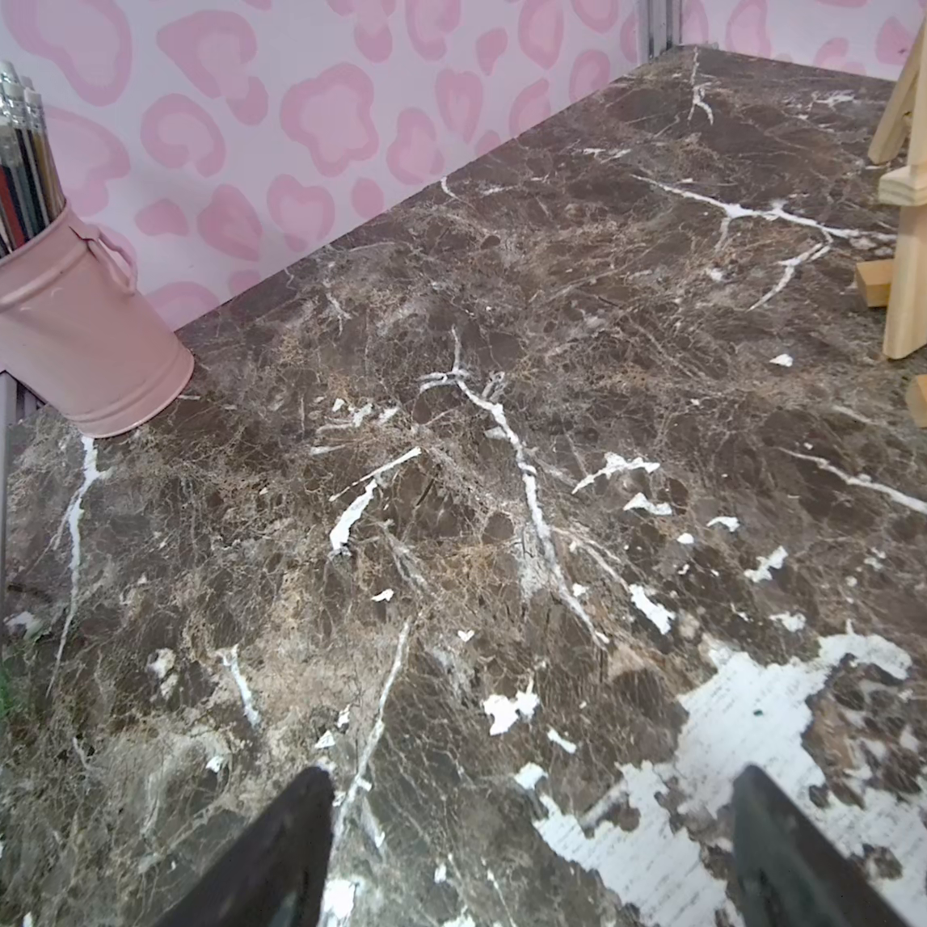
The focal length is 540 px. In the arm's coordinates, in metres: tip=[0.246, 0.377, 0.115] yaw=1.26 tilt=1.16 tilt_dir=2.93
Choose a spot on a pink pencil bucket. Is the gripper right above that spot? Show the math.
Pink pencil bucket: at (65, 335)
Going straight down, the gripper lands at: (601, 874)
Offset right in the image: about -0.295 m
Offset up in the image: about 0.252 m
Image right, in the arm's axes = (cos(yaw), sin(yaw)) = (cos(1.26), sin(1.26)) = (0.306, 0.952)
Image up, in the arm's axes = (-sin(yaw), cos(yaw)) = (-0.952, 0.306)
Move = offset right * image right + offset up * image up = -0.295 * (0.306, 0.952) + 0.252 * (-0.952, 0.306) = (-0.330, -0.204) m
Goal = tip + move = (0.246, 0.377) + (-0.330, -0.204) = (-0.084, 0.173) m
Distance to move = sqrt((-0.330)^2 + (-0.204)^2) = 0.388 m
Lined up (within 0.02 m)? 0.388 >= 0.02, so no
